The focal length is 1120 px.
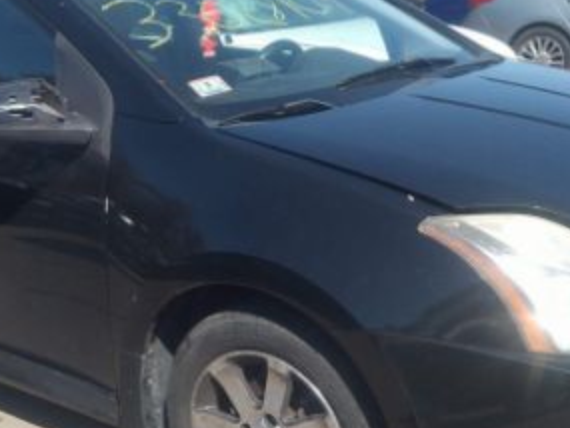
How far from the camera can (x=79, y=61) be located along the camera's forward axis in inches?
131

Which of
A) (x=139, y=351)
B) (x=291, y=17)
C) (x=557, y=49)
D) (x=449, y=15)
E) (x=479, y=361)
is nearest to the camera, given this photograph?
(x=479, y=361)

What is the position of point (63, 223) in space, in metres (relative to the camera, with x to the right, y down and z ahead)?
(-0.65, 0.03, 3.29)

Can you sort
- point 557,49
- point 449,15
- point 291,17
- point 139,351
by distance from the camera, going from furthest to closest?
point 449,15 → point 557,49 → point 291,17 → point 139,351

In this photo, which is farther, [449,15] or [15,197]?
[449,15]

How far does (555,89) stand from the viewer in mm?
3682

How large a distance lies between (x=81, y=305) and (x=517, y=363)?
1389mm

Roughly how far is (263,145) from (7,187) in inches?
35.4

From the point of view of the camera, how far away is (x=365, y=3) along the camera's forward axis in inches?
171

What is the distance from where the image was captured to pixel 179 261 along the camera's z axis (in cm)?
301

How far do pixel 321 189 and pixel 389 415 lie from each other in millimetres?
585

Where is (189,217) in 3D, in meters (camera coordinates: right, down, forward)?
(-0.26, 0.01, 3.00)

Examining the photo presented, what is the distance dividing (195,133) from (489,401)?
3.59 feet

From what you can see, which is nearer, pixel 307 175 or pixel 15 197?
pixel 307 175

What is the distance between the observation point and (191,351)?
3109mm

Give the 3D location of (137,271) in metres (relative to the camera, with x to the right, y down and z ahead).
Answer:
(-0.42, 0.16, 3.13)

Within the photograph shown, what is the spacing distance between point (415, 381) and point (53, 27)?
159 centimetres

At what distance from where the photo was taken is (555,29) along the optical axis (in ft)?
33.8

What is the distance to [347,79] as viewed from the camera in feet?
11.9

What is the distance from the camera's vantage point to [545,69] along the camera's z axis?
408 cm

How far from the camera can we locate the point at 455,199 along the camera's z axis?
273 centimetres

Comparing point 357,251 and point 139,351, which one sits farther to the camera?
point 139,351

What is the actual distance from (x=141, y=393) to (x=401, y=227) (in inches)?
40.2
